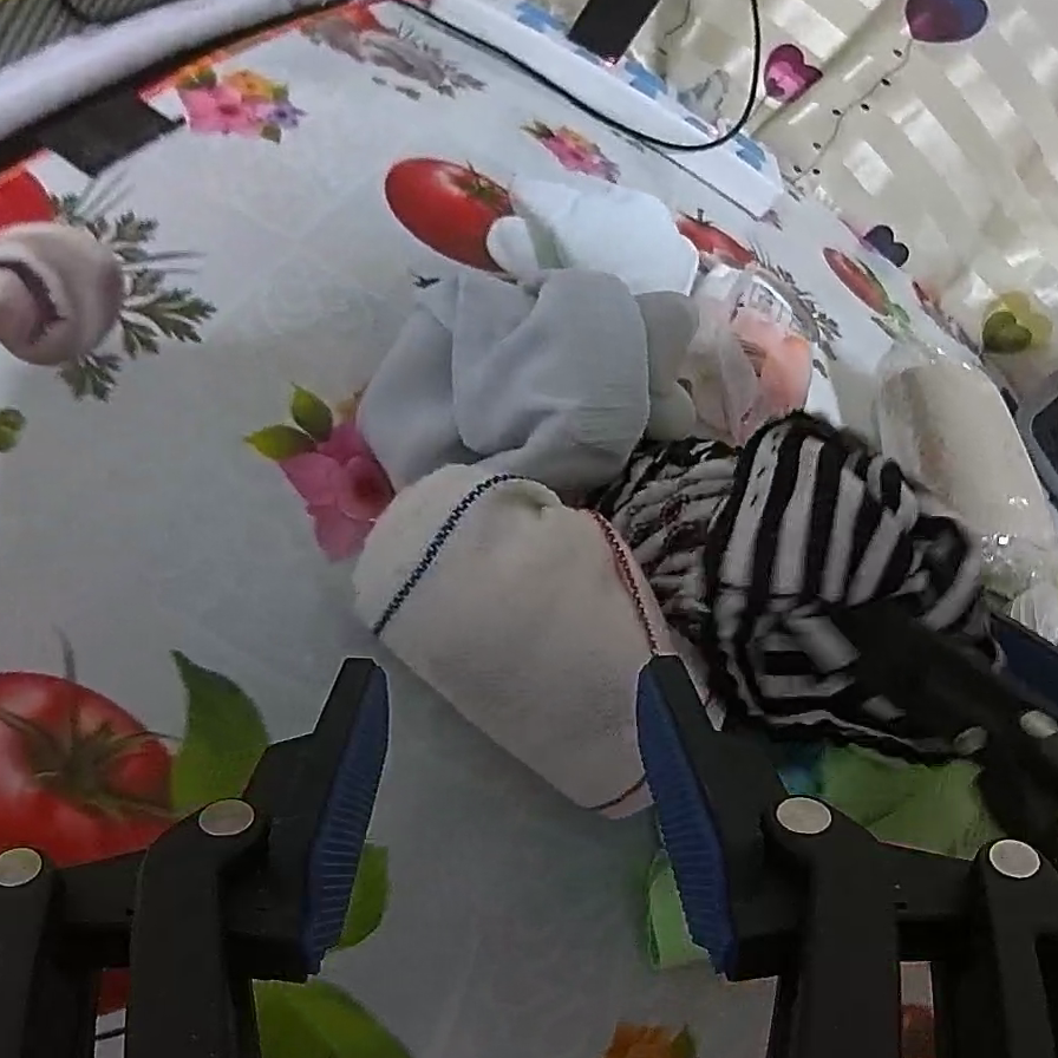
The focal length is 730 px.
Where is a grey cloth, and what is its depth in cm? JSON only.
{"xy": [539, 377], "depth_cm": 17.2}
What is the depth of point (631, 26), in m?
0.386
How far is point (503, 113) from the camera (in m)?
0.340
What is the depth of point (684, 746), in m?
0.091
